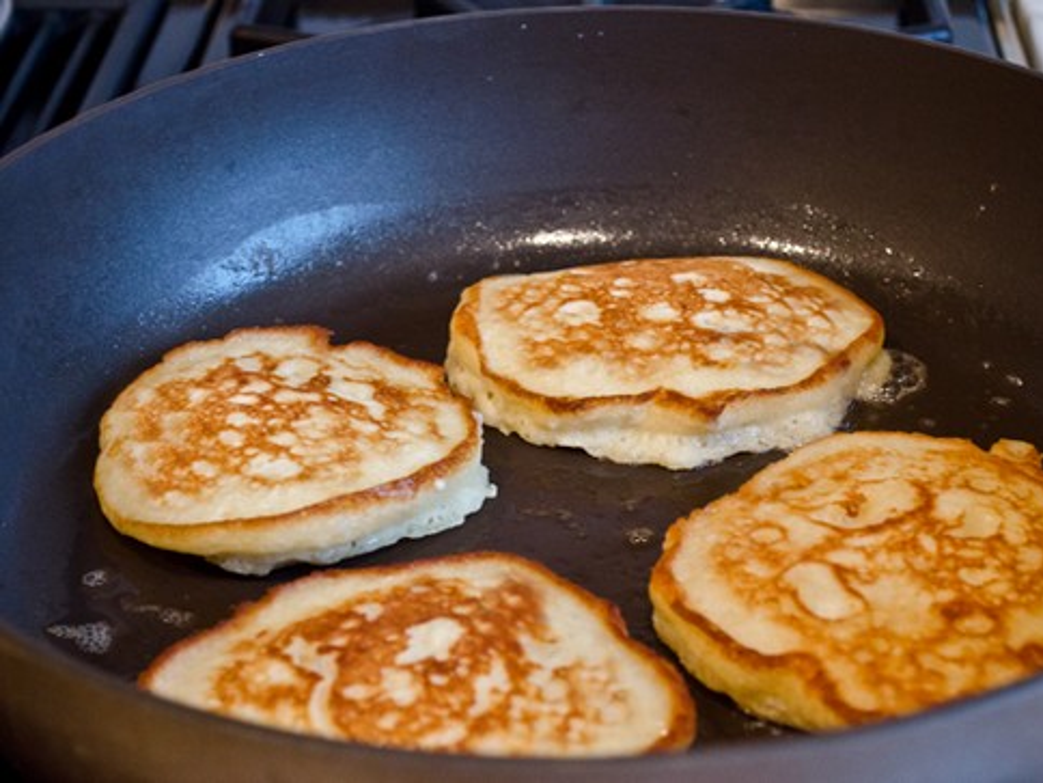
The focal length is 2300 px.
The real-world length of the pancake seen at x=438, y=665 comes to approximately 9.8 cm.
